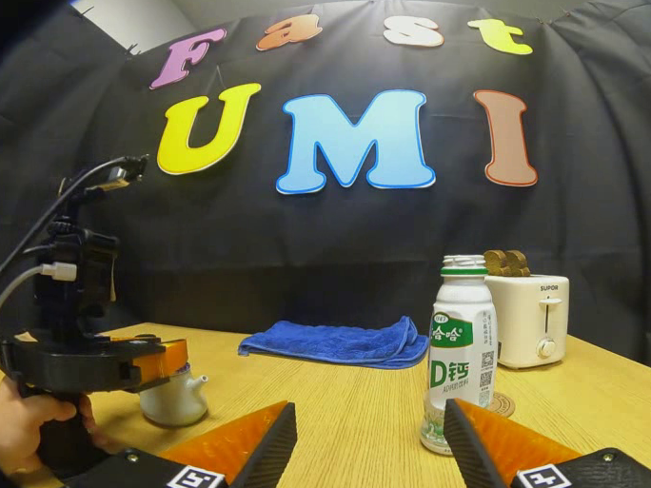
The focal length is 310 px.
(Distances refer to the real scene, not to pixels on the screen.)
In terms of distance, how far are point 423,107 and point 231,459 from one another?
0.795 m

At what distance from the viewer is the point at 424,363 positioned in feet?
1.498

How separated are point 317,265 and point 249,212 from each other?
0.718ft

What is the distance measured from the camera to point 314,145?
0.687 metres

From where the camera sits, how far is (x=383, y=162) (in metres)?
0.653

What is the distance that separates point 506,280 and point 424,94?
56.5cm

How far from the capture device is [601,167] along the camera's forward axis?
1.723 feet

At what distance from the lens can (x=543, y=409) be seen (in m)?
0.237

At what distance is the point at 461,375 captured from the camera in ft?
0.652

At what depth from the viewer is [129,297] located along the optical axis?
2.419 ft

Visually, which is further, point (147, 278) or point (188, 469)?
point (147, 278)

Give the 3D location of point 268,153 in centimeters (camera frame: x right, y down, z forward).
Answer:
(-14.3, -25.3, 71.2)

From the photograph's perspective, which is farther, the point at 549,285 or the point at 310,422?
the point at 549,285

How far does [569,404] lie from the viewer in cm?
22.9

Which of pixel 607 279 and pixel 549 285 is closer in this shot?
pixel 549 285

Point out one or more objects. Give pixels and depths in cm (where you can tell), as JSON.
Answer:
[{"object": "teapot", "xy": [174, 399], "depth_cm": 25.8}, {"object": "water bottle", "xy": [462, 354]}, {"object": "coaster", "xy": [501, 403], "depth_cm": 27.5}, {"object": "blue towel", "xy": [330, 344], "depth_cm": 52.5}, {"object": "toaster", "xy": [528, 318], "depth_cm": 36.9}]

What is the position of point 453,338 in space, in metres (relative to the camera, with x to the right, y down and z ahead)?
(0.097, 0.081, 0.207)

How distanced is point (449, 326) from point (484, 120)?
66.7cm
